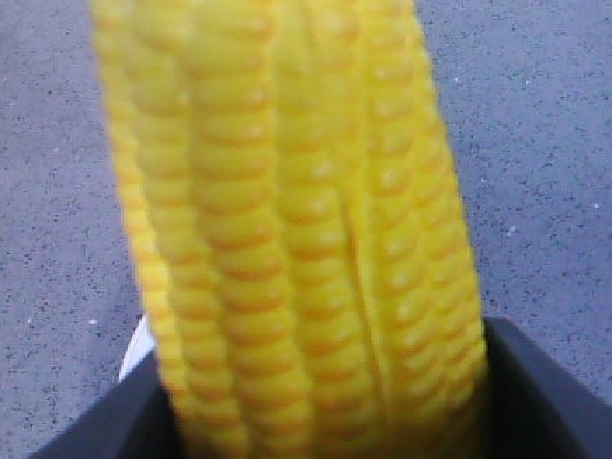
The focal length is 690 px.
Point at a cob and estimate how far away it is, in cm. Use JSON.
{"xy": [288, 185], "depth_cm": 8.3}
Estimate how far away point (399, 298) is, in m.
0.089
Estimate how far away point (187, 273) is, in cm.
8.7
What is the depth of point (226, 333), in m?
0.088
